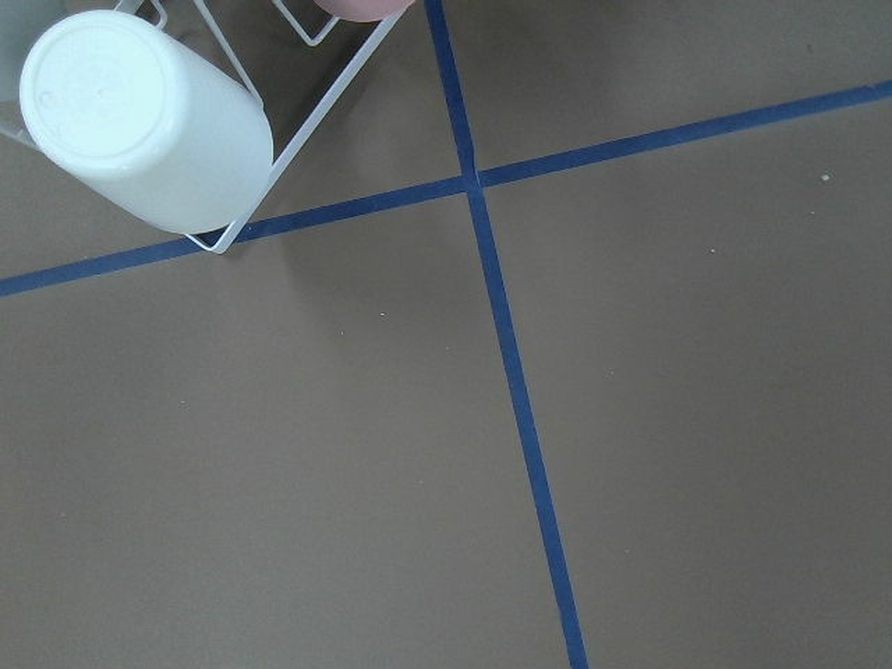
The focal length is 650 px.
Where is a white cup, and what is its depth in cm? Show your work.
Position in the image: (128, 110)
Opposite edges: (34, 48), (257, 196)
Size in pixels = √((257 - 34)² + (196 - 48)²) = 268 px
Real size ≈ 9.9 cm
Distance = focal length × real size / size in pixels = 650 × 9.9 / 268 = 24.0 cm
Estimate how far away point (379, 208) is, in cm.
37.9
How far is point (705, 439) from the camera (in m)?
0.374
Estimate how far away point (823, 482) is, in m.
0.372
